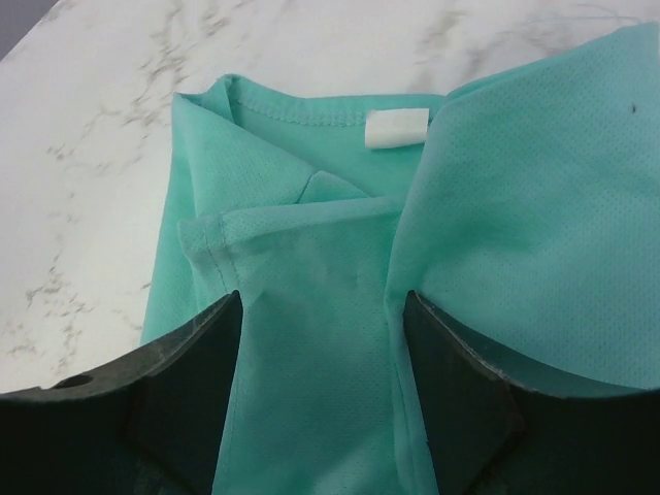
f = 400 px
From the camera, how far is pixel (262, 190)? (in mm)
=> Roughly 155 millimeters
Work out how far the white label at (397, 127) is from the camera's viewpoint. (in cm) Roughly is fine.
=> Roughly 15 centimeters
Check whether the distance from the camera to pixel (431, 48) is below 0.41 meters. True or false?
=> True
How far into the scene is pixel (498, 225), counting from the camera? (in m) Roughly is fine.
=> Roughly 0.13 meters
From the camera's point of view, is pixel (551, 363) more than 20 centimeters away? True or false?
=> False
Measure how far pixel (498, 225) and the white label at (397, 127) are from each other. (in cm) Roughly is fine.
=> Roughly 5 centimeters
